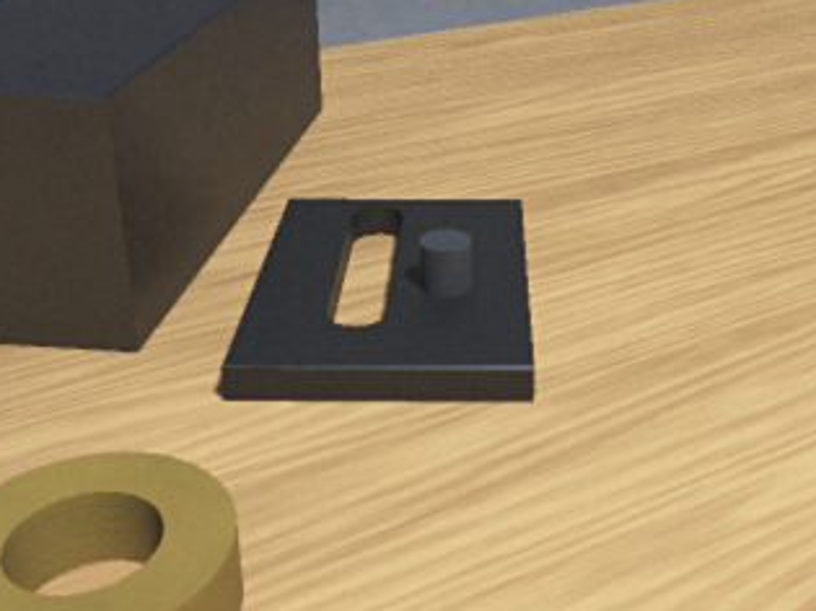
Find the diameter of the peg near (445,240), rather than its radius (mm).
16 millimetres
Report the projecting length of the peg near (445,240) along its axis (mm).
15 millimetres
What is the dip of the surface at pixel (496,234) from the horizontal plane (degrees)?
0°
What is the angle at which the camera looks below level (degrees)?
28°
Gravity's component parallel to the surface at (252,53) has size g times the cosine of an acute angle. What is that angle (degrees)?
0°
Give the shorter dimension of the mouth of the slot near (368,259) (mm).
18 millimetres
